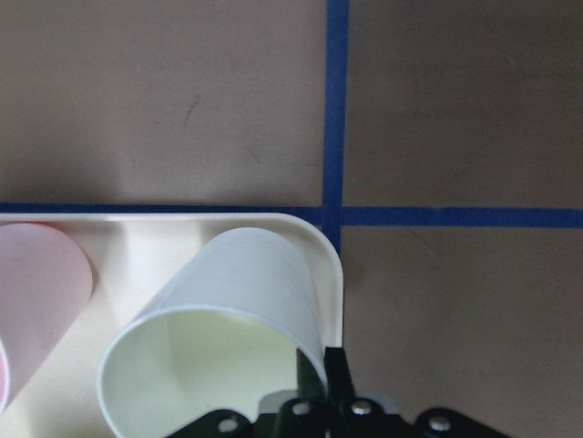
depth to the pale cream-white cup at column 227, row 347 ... 189 mm
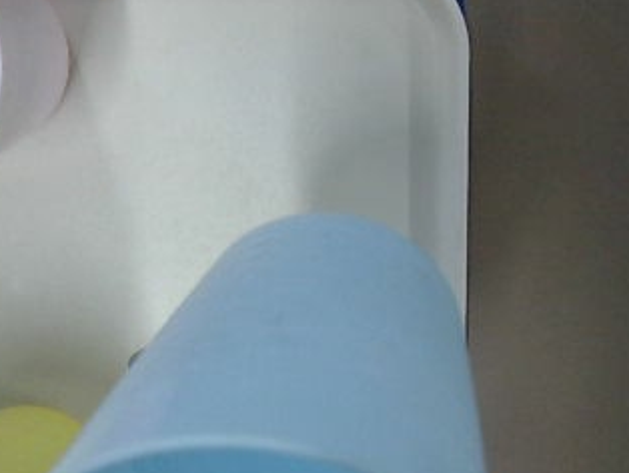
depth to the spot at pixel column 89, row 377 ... 340 mm
